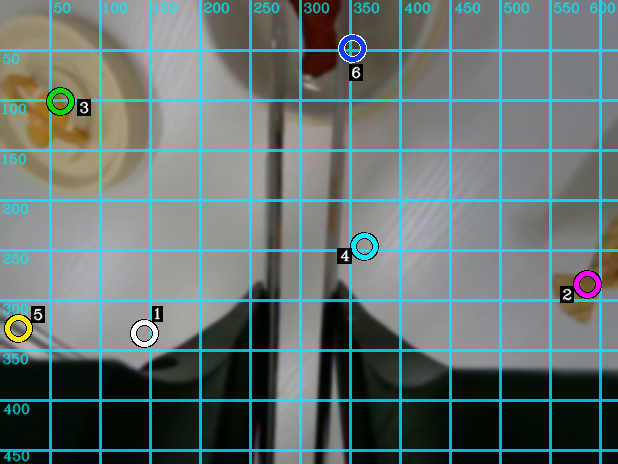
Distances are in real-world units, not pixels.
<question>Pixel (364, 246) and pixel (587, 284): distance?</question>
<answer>~126 mm</answer>
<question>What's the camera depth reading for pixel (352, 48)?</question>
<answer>~209 mm</answer>
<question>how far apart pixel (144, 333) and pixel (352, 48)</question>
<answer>~285 mm</answer>
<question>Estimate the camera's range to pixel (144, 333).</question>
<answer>~335 mm</answer>
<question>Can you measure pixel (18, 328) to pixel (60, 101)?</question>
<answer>~248 mm</answer>
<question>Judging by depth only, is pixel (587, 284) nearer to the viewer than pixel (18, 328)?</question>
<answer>yes</answer>
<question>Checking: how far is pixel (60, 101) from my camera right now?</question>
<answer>~247 mm</answer>
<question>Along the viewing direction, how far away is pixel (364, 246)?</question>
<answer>~261 mm</answer>
